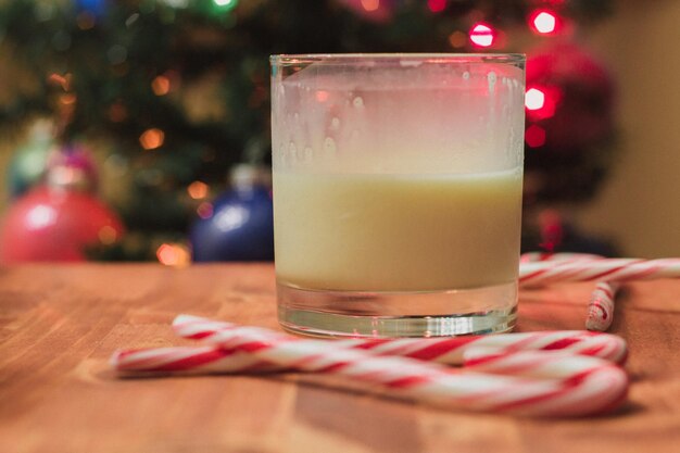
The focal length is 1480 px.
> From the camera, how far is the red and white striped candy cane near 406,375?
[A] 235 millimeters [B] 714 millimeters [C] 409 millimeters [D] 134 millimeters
[C] 409 millimeters
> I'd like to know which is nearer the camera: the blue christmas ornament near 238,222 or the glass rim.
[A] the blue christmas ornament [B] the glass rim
[B] the glass rim
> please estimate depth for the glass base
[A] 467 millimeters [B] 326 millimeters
[A] 467 millimeters
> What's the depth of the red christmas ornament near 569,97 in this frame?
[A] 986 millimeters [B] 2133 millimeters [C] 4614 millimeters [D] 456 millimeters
[A] 986 millimeters
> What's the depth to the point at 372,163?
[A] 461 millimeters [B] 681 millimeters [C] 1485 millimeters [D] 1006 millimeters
[A] 461 millimeters
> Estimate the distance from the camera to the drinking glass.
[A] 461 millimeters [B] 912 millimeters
[A] 461 millimeters
